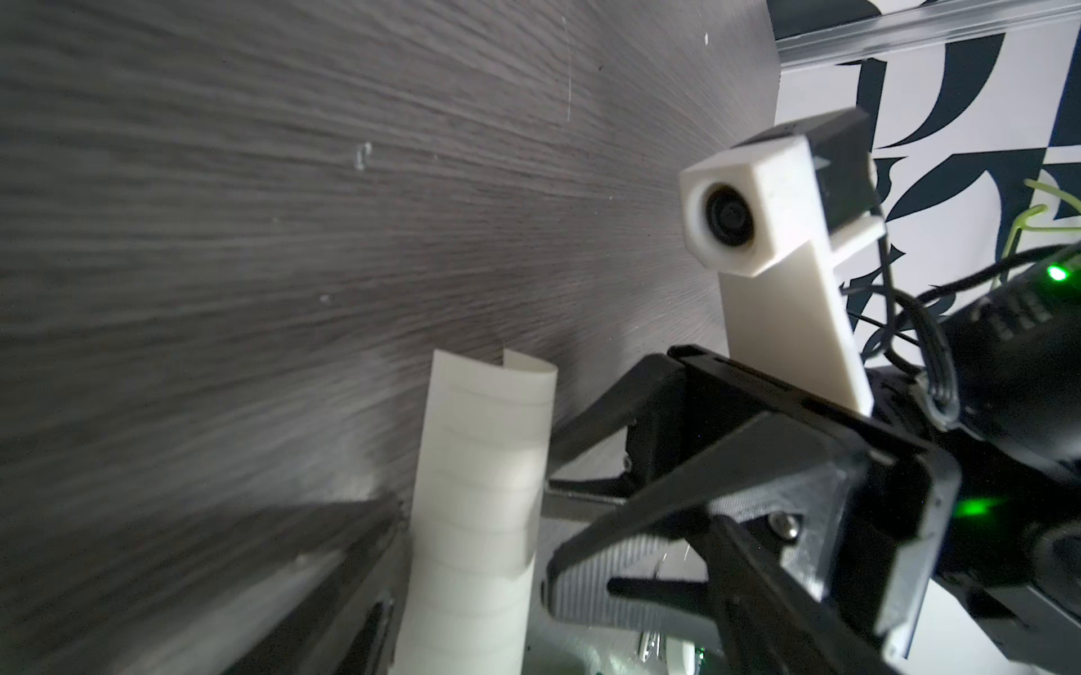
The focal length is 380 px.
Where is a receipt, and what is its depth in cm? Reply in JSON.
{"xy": [477, 514], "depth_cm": 9.5}
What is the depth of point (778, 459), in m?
0.099
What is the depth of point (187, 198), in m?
0.057
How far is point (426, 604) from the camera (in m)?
0.094
